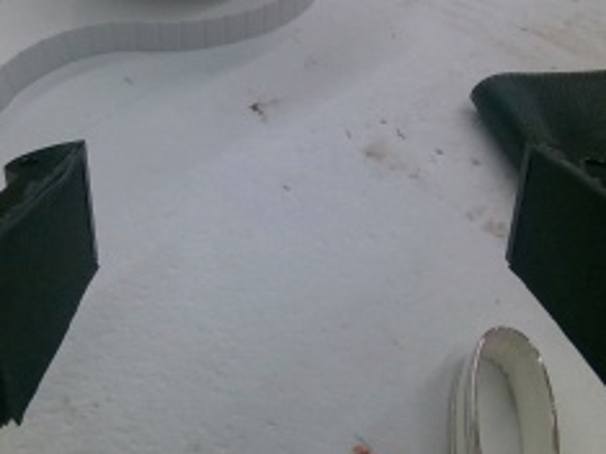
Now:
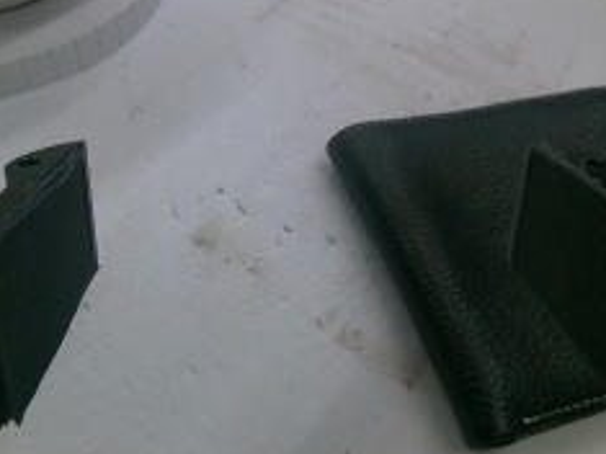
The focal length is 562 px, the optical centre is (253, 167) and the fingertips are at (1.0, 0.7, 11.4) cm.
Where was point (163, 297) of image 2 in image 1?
[345, 188]
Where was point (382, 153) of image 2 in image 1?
[522, 96]
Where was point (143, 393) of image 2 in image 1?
[335, 247]
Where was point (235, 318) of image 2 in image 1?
[402, 207]
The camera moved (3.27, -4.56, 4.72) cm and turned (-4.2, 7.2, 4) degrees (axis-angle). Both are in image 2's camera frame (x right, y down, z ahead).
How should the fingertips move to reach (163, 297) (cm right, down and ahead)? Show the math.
Same point in image 1: (345, 188)
Lens distortion: small
With the camera's turn undone = (345, 188) rotated by (4.2, -7.2, -4) degrees = (273, 143)
Parallax in y = 143 - 297 = -154 px
Pixels from centre = 143 - 167 = -24 px
Depth = (focal length * move down - pixels from centre * move ahead) / parallax = (562 * (-4.56) - (-24) * 4.72) / (-154) = (-2562.72 - (-113.28)) / (-154) = -2449.44 / (-154) = 15.9 cm
Right of the camera = (x - centre x) * depth / focal length = (163 - 253) * 15.9 / 562 = -2.5 cm
Down from the camera = (y - centre y) * depth / focal length = (297 - 167) * 15.9 / 562 = 3.7 cm
Offset = (right, down, depth) - fingertips = (-2.5, 3.7, 15.9) - (1.0, 0.7, 11.4) = (-3.5, 3.0, 4.5) cm
Between the fingers? no
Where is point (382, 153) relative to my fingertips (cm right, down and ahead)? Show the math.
Same point in image 1: (522, 96)
Lens distortion: small
With the camera's turn undone = (522, 96) rotated by (4.2, -7.2, -4) degrees = (436, 43)
Parallax in y = 43 - 153 = -110 px
Pixels from centre = 43 - 167 = -124 px
Depth = (focal length * move down - pixels from centre * move ahead) / parallax = (562 * (-4.56) - (-124) * 4.72) / (-110) = (-2562.72 - (-585.28)) / (-110) = -1977.44 / (-110) = 18.0 cm
Right of the camera = (x - centre x) * depth / focal length = (382 - 253) * 18.0 / 562 = 4.1 cm
Down from the camera = (y - centre y) * depth / focal length = (153 - 167) * 18.0 / 562 = -0.4 cm
Offset = (right, down, depth) - fingertips = (4.1, -0.4, 18.0) - (1.0, 0.7, 11.4) = (3.1, -1.1, 6.6) cm
Between the fingers? no
